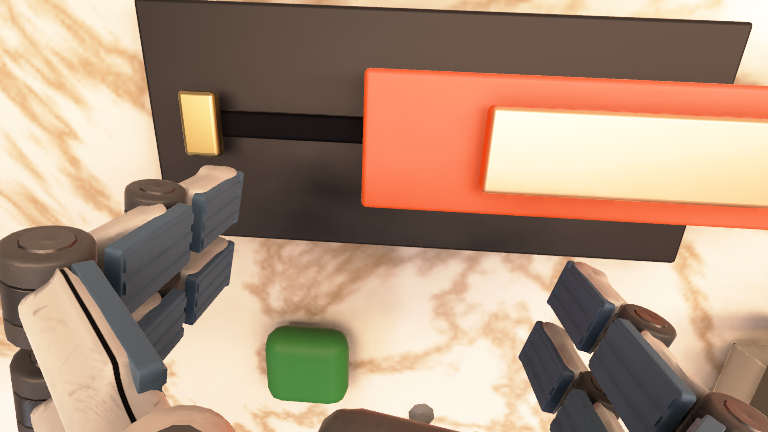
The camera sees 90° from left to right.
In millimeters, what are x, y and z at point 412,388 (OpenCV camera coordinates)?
(19, 112, 252)

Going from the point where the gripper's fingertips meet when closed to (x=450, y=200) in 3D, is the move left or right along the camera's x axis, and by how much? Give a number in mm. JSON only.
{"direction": "right", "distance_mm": 22}

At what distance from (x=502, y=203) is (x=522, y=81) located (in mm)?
43

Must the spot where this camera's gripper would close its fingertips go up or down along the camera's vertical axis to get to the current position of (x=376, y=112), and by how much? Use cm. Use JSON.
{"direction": "up", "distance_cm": 5.7}

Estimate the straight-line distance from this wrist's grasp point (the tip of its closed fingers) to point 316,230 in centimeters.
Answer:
6.4

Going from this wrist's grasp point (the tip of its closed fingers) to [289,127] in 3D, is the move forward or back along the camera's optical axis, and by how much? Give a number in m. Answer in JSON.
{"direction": "forward", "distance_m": 0.026}

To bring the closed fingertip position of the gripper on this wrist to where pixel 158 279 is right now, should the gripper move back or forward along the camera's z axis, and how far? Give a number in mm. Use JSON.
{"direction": "back", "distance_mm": 53}

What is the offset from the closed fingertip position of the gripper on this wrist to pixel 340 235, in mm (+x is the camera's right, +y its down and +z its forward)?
(-26, -11, 50)

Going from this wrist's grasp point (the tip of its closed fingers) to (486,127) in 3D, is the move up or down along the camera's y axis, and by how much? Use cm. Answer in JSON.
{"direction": "up", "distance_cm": 5.2}

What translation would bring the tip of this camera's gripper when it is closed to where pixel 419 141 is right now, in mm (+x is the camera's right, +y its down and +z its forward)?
(9, -48, -11)

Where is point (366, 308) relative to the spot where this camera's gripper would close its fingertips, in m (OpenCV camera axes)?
(-0.014, 0.035, 0.085)

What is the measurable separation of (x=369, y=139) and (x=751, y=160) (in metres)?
0.127

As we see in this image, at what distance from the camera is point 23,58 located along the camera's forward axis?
0.194m

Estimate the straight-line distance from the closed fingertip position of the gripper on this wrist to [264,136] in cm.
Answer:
8.6

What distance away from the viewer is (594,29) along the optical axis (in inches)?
6.34

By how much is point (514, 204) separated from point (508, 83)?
4.3 cm

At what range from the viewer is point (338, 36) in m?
0.167

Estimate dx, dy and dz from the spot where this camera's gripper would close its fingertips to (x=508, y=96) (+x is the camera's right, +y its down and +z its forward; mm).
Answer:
(39, -62, -17)

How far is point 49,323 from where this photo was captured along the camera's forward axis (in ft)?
0.211

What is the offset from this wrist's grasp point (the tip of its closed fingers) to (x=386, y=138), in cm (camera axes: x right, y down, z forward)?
(-0.2, -4.9, -1.0)
